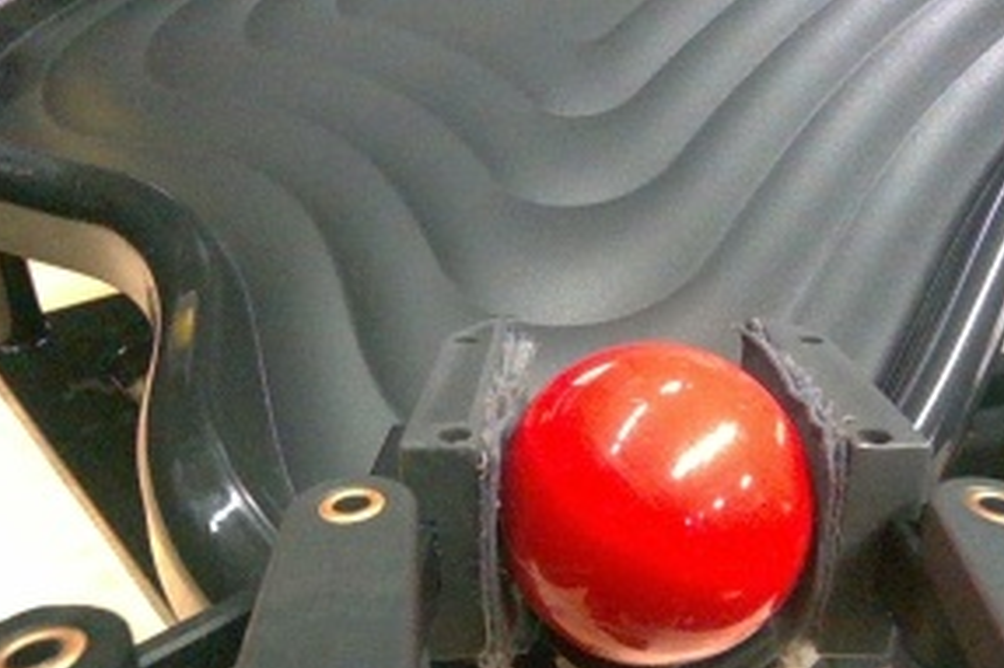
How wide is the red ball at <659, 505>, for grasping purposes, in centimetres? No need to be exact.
3 centimetres
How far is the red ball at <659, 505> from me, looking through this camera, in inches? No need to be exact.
3 inches
